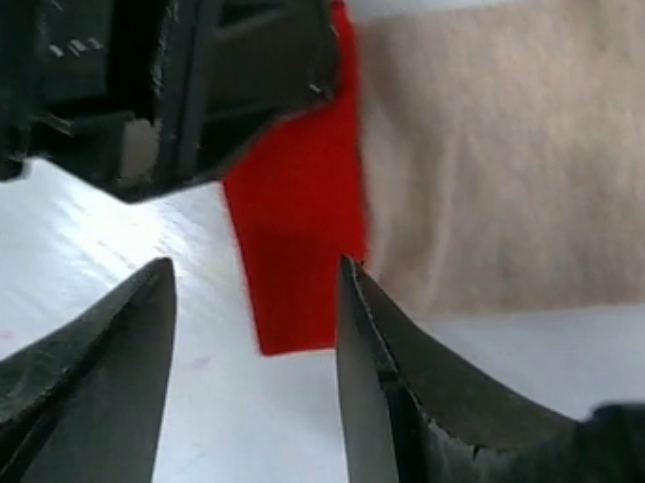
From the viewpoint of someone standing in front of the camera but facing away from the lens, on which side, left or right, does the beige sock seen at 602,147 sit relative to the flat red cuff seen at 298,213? right
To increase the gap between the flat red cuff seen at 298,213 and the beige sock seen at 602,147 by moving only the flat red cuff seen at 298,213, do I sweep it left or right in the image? left
